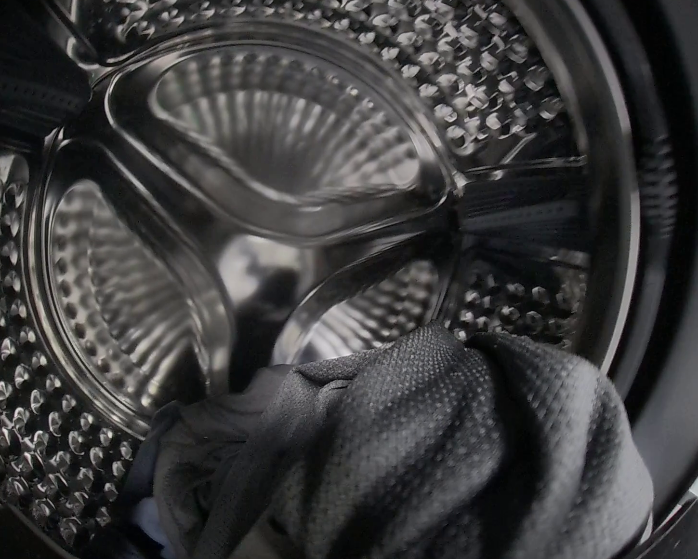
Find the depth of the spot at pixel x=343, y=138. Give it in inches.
Depth: 9.9 in.
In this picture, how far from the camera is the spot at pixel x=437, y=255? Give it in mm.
About 315 mm.
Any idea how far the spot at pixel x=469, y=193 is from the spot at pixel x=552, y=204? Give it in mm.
Roughly 112 mm.
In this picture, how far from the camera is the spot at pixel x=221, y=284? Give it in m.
Maybe 0.205 m.
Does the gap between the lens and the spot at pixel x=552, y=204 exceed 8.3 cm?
yes
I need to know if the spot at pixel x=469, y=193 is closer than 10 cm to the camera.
no
